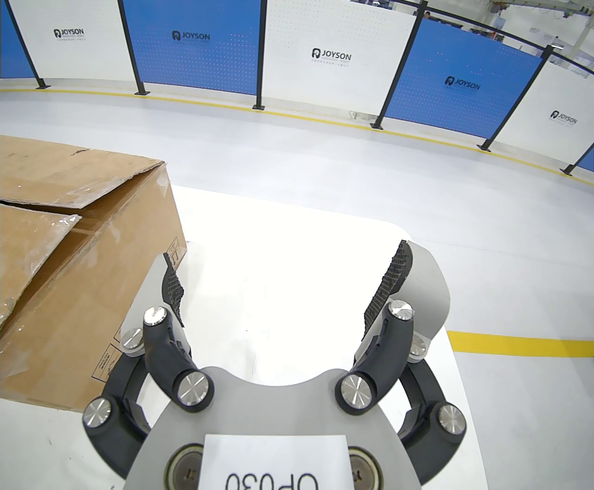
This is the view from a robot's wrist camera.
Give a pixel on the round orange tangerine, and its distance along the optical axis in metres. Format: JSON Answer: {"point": null, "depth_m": null}
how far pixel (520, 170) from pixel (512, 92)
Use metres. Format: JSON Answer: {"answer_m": 0.88}
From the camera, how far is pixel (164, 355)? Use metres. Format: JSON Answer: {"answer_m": 0.07}
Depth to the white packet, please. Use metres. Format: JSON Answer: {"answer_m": null}
